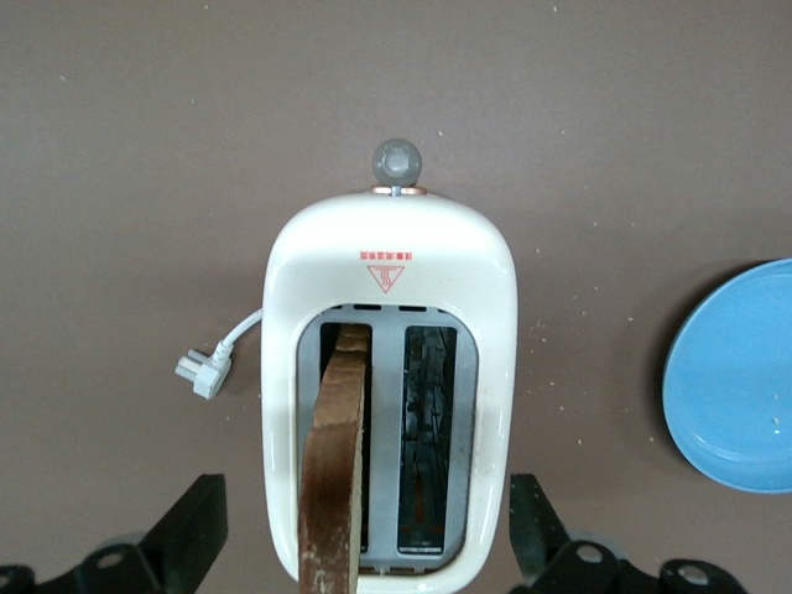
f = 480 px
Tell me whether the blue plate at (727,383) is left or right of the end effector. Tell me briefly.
Relative to the gripper, the blue plate at (727,383) is on the right.
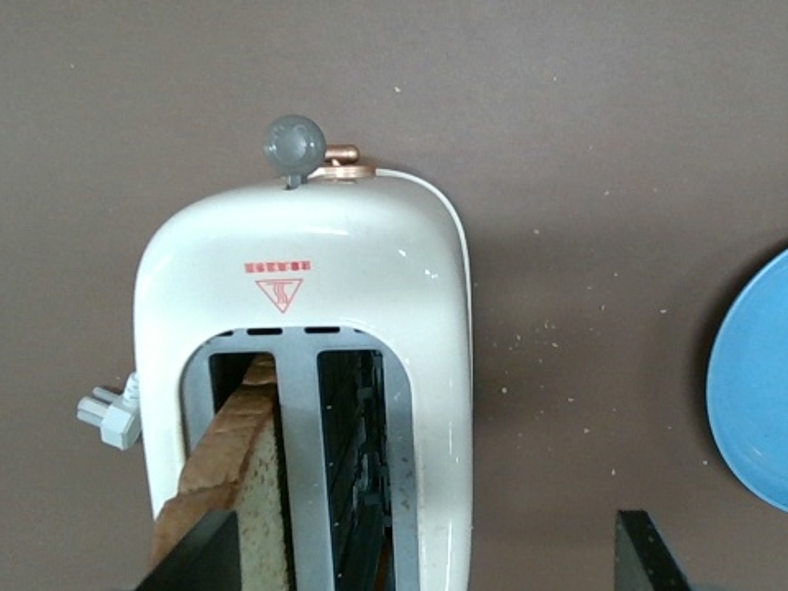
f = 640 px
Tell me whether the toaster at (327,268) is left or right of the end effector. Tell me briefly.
Relative to the gripper, the toaster at (327,268) is on the left.
